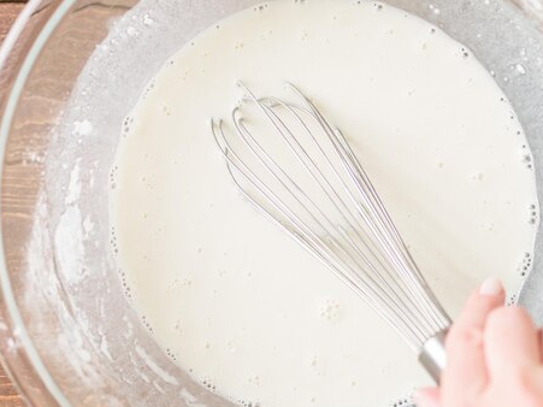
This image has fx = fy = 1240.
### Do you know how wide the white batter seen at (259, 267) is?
18.1 centimetres

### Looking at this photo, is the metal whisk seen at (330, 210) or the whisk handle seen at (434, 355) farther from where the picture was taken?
the metal whisk

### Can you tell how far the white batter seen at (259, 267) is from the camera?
52.4 centimetres

